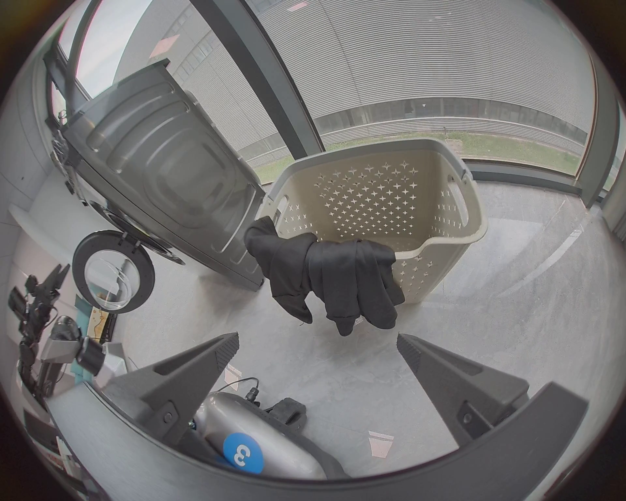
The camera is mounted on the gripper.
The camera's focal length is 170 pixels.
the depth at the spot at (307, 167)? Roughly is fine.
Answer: That's 40 centimeters.
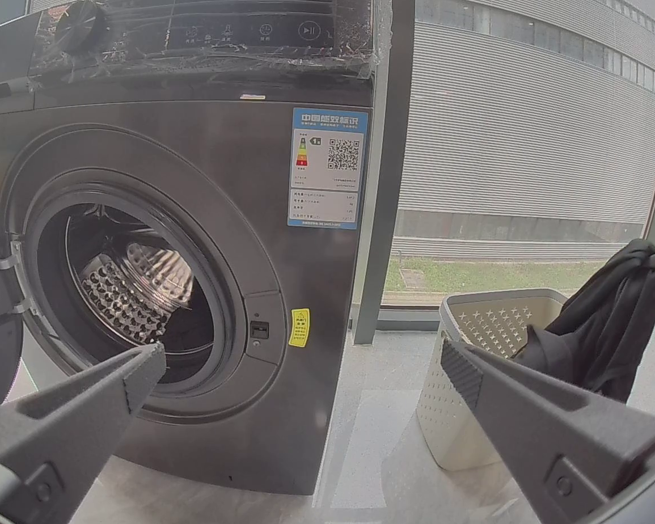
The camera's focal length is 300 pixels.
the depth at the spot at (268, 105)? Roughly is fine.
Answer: That's 23 centimeters.
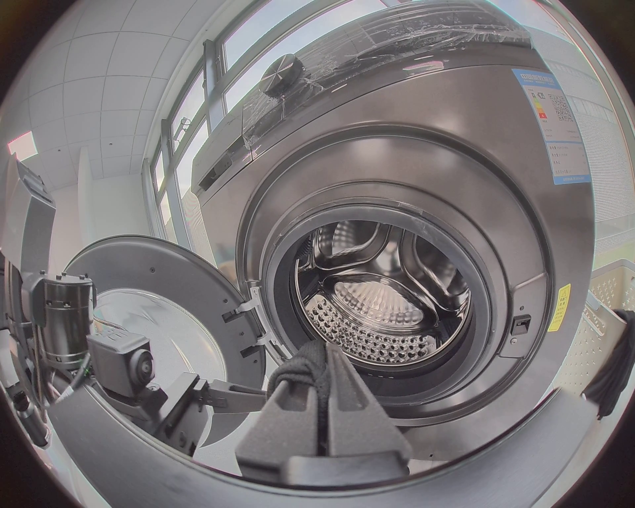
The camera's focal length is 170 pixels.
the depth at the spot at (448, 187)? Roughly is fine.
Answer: That's 12 centimeters.
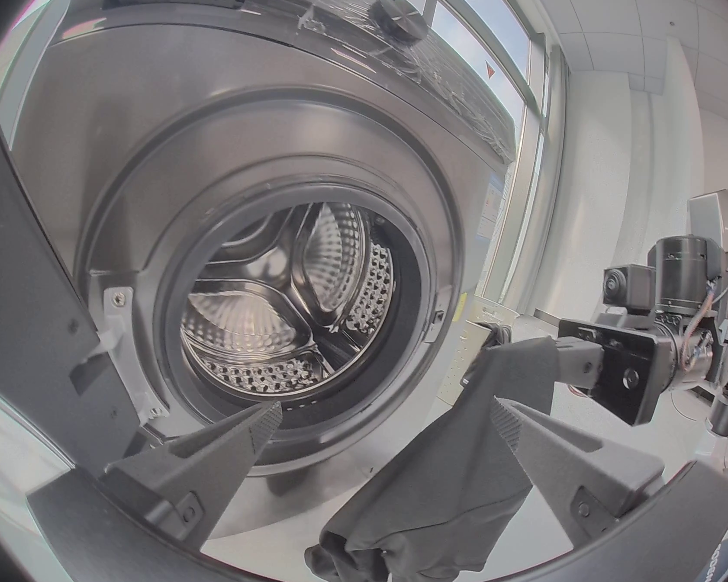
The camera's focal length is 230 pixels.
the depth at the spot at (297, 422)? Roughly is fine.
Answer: That's 29 centimeters.
